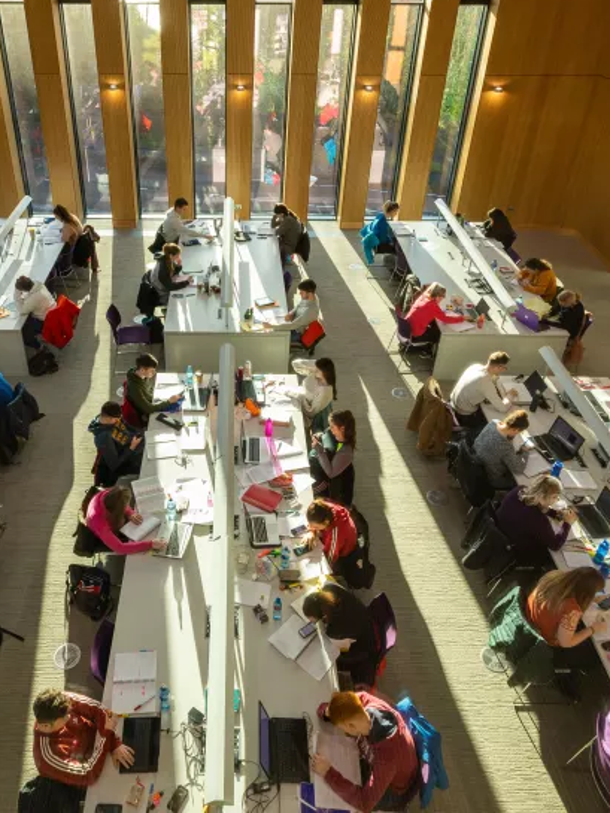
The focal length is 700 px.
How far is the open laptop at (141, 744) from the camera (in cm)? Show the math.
Endpoints: (140, 715), (140, 773)
Physical size ≈ 36.9 cm
Size in pixels = 773 - 715 = 58 px
Distance = focal length · physical size / size in pixels = 700 · 36.9 / 58 = 445.3 cm
